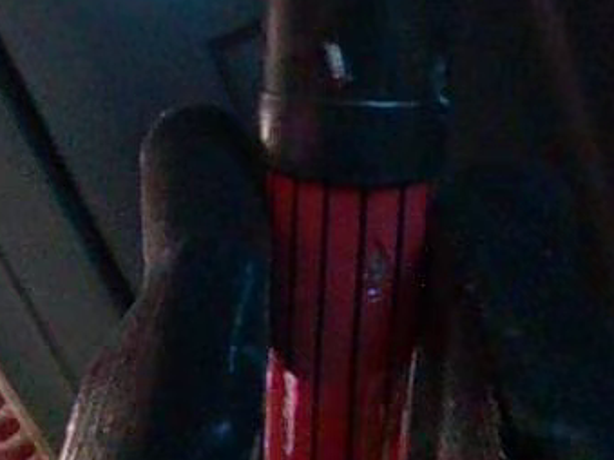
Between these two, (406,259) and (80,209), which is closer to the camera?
(406,259)

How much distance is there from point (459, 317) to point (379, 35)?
0.099ft

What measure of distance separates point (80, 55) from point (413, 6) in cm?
41.5

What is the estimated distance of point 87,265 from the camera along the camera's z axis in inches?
18.85

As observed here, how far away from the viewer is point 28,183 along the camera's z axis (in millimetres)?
455

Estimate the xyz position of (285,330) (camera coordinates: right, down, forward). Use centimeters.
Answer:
(-0.3, 1.1, 8.7)

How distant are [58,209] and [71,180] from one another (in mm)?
20

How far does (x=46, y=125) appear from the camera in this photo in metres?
0.455

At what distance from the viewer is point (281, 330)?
8.7 centimetres

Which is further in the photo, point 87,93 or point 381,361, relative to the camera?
point 87,93

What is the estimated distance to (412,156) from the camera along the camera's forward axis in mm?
78

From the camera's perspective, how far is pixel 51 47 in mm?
445

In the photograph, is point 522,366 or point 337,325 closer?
point 522,366

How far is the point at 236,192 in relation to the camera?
0.279ft

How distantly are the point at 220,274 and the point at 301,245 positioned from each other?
1.3cm

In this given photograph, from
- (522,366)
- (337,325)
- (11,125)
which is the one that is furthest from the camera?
(11,125)

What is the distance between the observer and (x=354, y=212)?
8.1 centimetres

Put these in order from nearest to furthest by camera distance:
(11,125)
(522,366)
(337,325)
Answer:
(522,366), (337,325), (11,125)

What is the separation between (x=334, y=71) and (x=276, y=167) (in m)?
0.014

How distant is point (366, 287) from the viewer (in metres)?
0.082

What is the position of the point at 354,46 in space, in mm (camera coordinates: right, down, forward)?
(5, -19, 76)

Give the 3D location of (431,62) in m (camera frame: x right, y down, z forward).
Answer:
(0.013, -0.018, 0.077)

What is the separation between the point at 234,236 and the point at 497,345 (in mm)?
29
